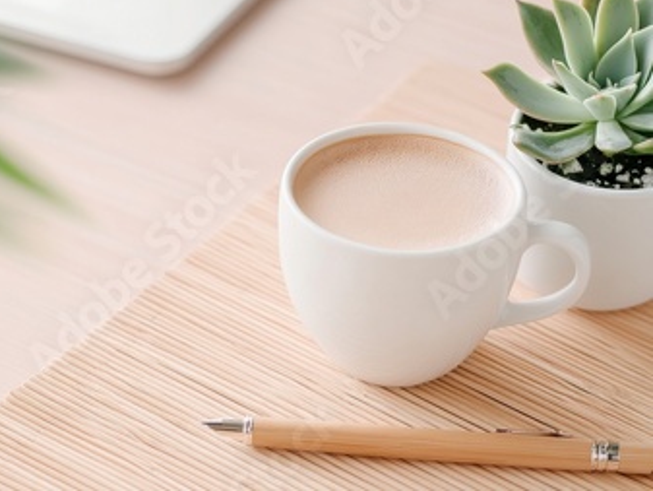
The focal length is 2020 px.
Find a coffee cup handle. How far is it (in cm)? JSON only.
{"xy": [560, 295], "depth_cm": 72.3}
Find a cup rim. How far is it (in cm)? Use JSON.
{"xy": [400, 130], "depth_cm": 73.9}
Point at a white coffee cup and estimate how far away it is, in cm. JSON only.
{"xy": [415, 286], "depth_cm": 68.1}
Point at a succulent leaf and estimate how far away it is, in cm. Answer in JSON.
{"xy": [535, 96], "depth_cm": 72.8}
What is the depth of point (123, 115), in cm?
89.2
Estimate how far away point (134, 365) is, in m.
0.736
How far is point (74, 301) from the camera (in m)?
0.780
